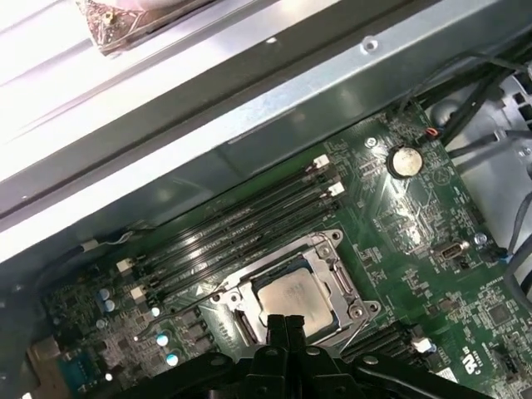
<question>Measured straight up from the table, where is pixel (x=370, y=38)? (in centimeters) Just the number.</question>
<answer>16.7</answer>
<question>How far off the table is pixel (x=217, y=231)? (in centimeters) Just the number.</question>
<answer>2.0</answer>
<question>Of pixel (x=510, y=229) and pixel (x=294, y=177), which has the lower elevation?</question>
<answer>pixel (x=510, y=229)</answer>
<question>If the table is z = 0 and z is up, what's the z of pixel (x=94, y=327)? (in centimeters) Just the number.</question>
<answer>1.7</answer>
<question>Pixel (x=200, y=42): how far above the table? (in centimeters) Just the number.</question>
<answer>0.0</answer>
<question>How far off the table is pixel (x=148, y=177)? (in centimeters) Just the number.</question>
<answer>16.7</answer>
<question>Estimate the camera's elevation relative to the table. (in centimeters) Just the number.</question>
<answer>24.9</answer>
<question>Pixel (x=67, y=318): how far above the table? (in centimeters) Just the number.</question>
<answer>1.9</answer>
